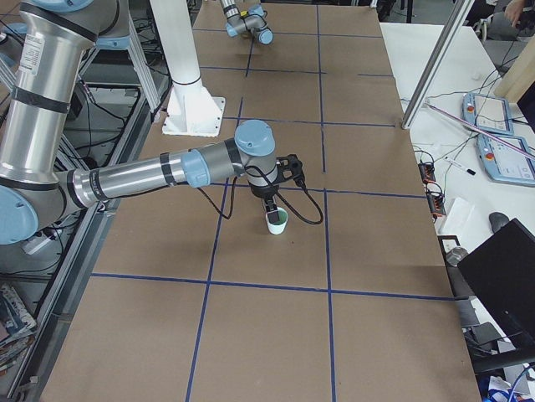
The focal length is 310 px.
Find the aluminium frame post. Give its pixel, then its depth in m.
(439, 62), 1.149 m
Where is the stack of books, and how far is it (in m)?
(17, 327), 1.520 m
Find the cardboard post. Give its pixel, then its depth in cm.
(519, 76), 159.7 cm
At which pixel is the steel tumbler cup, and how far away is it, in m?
(455, 255), 1.088 m
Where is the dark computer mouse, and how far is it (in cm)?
(496, 219), 125.4 cm
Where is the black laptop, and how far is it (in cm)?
(501, 270), 82.5 cm
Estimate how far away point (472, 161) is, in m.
1.471
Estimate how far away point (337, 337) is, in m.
0.929
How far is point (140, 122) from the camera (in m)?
2.637
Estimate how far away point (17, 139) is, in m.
0.547
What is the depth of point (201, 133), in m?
1.412
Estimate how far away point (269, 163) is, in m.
0.653
